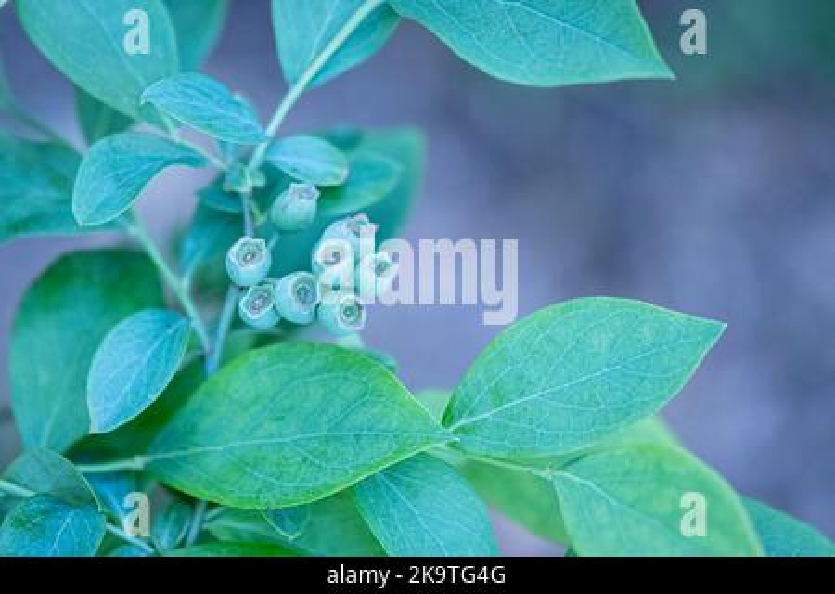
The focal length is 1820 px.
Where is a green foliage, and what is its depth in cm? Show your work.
Pixel: (574, 377)
Edge pixels: (444, 422), (722, 325)
Size in pixels = √((722 - 444)² + (422 - 325)²) = 294 px
Physical size ≈ 4.9 cm
Depth = focal length × physical size / size in pixels = 1820 × 4.9 / 294 = 30.3 cm
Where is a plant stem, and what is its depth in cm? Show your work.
Pixel: (171, 281)
Edge pixels: (134, 212), (210, 351)
Size in pixels = √((210 - 134)² + (351 - 212)²) = 158 px
Physical size ≈ 3.0 cm
Depth = focal length × physical size / size in pixels = 1820 × 3.0 / 158 = 34.6 cm
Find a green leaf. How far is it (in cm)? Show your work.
Pixel: (290, 429)
Edge pixels: (149, 455), (420, 407)
Size in pixels = √((420 - 149)² + (455 - 407)²) = 275 px
Physical size ≈ 4.7 cm
Depth = focal length × physical size / size in pixels = 1820 × 4.7 / 275 = 31.1 cm
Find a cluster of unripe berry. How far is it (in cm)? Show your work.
Pixel: (325, 277)
Edge pixels: (229, 275), (396, 266)
Size in pixels = √((396 - 229)² + (275 - 266)²) = 167 px
Physical size ≈ 2.9 cm
Depth = focal length × physical size / size in pixels = 1820 × 2.9 / 167 = 31.6 cm
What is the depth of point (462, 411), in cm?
31.3
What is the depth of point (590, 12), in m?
0.310
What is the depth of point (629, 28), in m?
0.307
